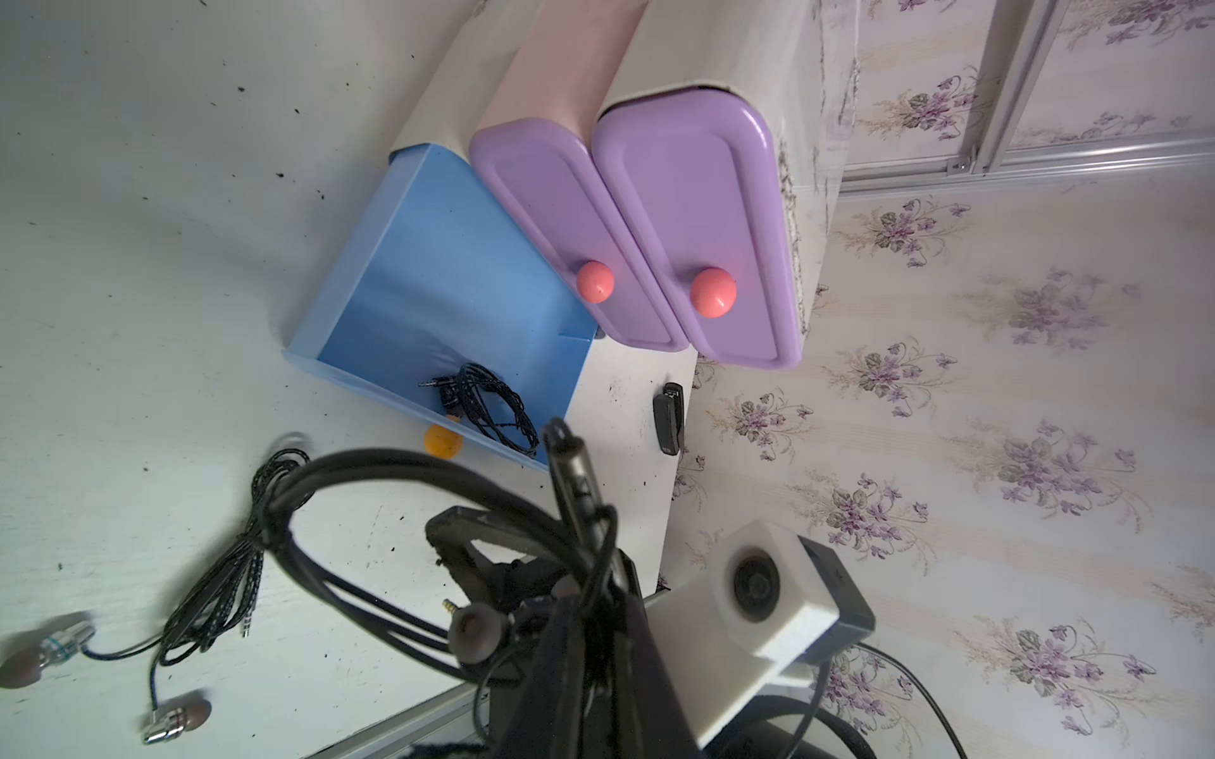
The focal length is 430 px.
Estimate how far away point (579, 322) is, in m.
0.383
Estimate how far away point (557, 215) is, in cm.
23.2
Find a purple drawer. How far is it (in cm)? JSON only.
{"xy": [685, 154], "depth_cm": 16.5}
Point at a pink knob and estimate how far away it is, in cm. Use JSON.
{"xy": [715, 288], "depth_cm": 21.8}
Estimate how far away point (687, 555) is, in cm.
79.1
